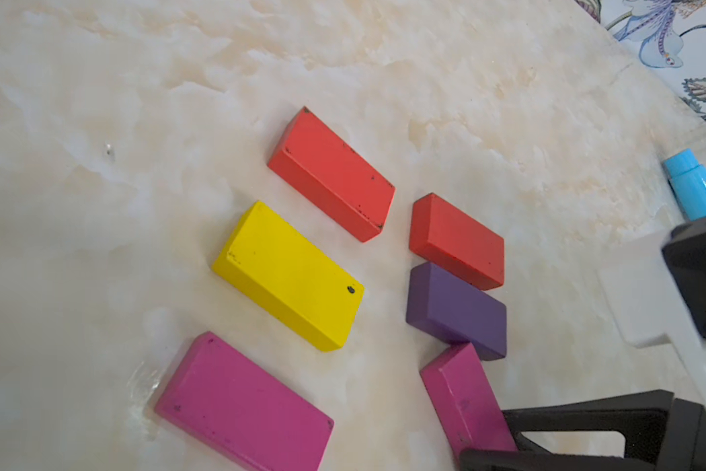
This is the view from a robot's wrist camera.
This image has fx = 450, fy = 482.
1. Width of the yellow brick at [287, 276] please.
It measures about 0.032 m.
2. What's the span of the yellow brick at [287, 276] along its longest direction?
0.061 m, roughly.
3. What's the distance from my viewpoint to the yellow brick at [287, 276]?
Estimated at 0.180 m.
